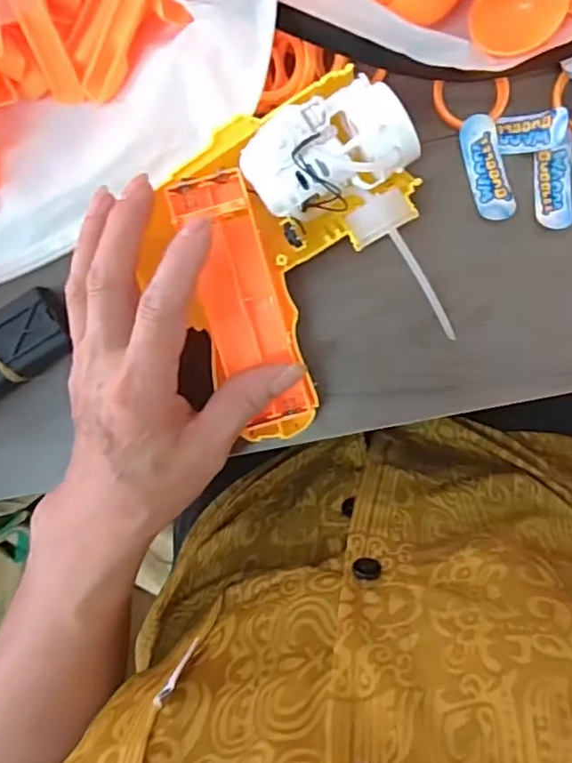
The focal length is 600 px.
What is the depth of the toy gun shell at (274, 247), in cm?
26.0
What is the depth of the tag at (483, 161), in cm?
28.2
